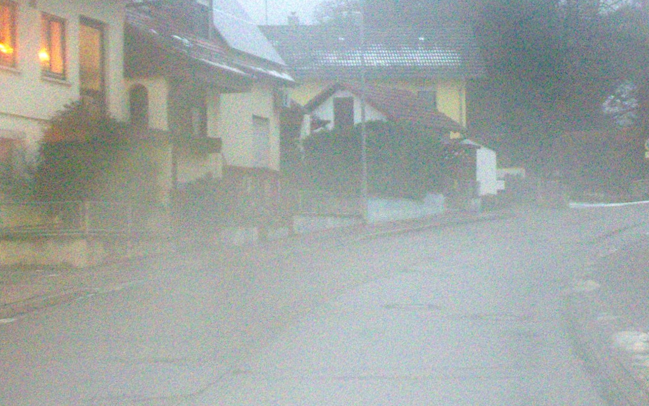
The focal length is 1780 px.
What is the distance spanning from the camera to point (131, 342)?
1721cm

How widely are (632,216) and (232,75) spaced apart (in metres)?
12.3

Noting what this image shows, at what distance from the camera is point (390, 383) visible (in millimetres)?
14116

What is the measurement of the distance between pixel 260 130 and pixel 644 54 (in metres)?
17.0

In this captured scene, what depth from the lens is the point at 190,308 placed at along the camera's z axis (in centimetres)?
2201

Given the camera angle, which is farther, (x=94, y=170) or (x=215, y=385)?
(x=94, y=170)

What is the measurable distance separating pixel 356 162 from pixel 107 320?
1229 inches

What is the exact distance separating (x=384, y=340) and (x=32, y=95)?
18.6m

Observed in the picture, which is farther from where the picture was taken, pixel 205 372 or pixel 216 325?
pixel 216 325

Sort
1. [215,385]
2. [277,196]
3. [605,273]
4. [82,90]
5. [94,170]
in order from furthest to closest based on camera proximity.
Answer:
[277,196], [82,90], [94,170], [605,273], [215,385]

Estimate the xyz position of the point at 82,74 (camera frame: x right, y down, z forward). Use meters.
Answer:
(-5.00, -2.63, 36.87)

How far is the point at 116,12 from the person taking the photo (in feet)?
127

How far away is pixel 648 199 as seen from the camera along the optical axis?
111 ft

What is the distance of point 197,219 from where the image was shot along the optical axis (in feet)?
131

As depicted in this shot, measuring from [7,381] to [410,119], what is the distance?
5212 centimetres

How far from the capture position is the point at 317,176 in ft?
171

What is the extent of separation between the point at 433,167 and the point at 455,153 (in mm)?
3487

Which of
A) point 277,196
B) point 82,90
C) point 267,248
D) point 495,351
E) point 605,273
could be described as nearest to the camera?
point 495,351

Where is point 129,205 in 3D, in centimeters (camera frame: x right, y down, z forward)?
(-359, 5, 3286)

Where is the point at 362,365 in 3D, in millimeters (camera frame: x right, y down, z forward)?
(344, 1434, 15819)

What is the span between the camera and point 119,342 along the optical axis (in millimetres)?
17600

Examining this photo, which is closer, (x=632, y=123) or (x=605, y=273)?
(x=605, y=273)

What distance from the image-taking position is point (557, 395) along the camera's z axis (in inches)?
534
